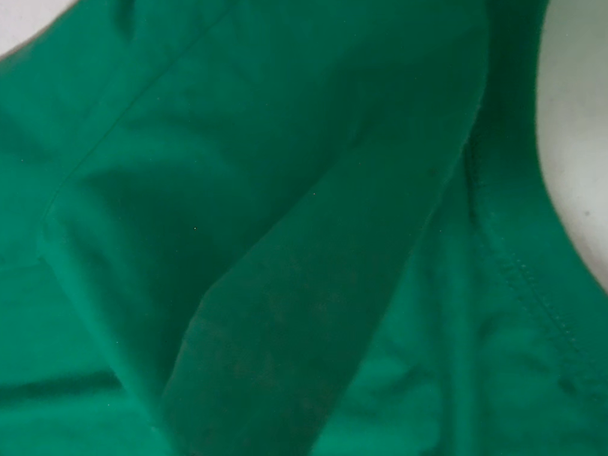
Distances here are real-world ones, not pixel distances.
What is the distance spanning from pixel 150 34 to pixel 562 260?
0.555 feet

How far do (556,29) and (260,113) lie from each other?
99mm

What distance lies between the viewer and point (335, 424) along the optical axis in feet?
0.611

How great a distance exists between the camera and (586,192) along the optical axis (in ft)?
0.502

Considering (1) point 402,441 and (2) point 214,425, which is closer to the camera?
(2) point 214,425

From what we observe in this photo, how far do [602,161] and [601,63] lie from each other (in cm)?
2.9

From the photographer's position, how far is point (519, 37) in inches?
5.45

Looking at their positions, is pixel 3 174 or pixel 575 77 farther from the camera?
pixel 3 174

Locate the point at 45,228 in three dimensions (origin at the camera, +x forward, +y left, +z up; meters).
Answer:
(0.181, 0.129, 0.000)

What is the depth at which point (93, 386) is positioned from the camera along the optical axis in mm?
203

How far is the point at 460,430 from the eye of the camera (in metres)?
0.173

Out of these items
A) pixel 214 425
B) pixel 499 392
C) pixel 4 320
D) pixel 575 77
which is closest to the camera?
pixel 214 425

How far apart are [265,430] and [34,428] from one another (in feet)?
0.693

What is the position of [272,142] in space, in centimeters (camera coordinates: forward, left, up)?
(15.7, 1.4, 3.2)

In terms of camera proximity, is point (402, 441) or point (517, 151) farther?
point (402, 441)

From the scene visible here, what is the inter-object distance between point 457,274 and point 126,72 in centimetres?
15.2

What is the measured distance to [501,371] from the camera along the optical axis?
169 millimetres

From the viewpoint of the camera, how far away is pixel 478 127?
0.483 feet

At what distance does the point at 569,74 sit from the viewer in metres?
0.145

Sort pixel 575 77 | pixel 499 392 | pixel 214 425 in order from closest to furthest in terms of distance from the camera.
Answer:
pixel 214 425
pixel 575 77
pixel 499 392

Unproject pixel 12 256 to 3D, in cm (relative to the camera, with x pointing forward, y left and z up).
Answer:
(19.4, 15.7, -1.5)

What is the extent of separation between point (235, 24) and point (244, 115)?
33 millimetres

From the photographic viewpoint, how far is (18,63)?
0.166m
